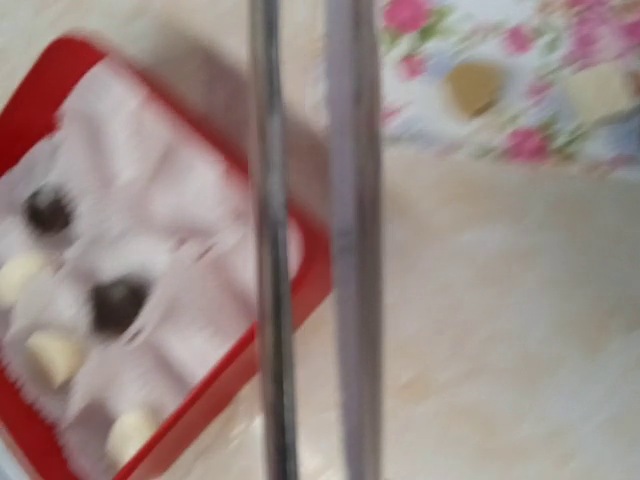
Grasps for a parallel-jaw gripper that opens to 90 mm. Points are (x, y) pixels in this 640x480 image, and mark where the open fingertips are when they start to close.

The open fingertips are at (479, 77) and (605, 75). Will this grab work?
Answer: No

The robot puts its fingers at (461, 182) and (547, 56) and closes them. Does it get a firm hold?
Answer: No

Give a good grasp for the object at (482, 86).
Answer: [[421, 95], [521, 100]]

